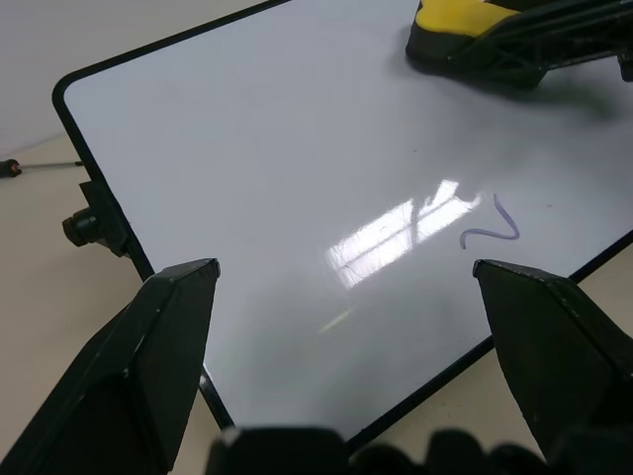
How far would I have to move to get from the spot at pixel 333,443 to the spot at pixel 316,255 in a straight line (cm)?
11.0 centimeters
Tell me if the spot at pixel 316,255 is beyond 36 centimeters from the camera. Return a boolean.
false
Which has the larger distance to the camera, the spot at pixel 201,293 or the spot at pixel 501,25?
the spot at pixel 501,25
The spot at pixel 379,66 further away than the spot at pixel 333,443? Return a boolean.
true
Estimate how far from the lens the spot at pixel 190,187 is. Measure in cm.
16.2 centimeters
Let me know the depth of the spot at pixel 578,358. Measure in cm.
6.7 centimeters
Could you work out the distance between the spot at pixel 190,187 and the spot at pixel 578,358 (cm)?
14.3 centimeters
